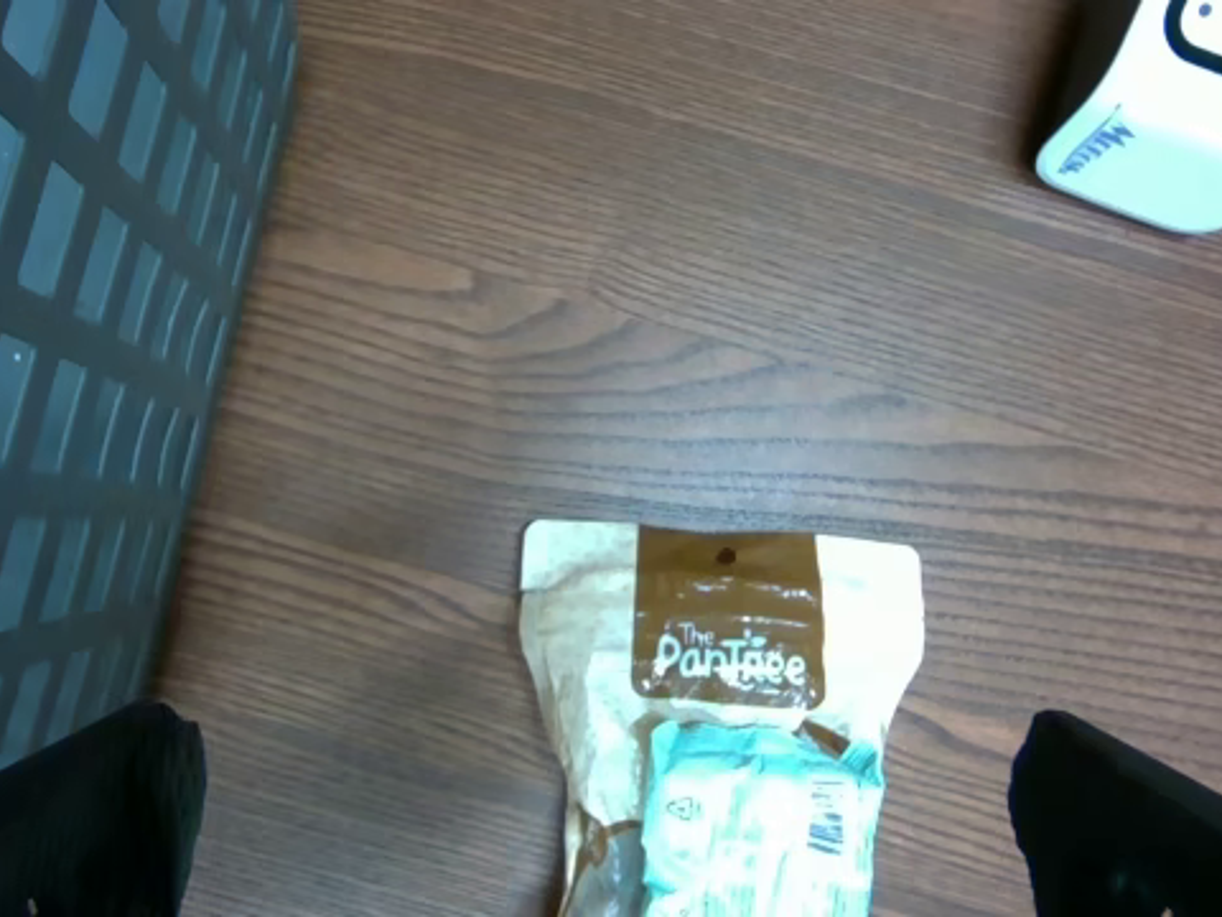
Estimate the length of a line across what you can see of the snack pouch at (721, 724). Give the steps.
Real span ≈ 12.4 cm
Endpoints: (544, 717), (885, 731)
Span in the image = √((885 - 544)² + (731 - 717)²) = 341 px
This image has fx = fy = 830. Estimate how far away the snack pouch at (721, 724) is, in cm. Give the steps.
Distance from the camera = focal length · real span / span in the image = 830 · 12.4 / 341 = 30.2 cm
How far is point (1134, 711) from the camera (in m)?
0.34
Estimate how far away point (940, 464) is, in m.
0.34
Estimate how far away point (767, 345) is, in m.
0.35
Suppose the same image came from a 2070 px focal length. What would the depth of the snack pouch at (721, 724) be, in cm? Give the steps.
Distance from the camera = focal length · real span / span in the image = 2070 · 12.4 / 341 = 75.3 cm
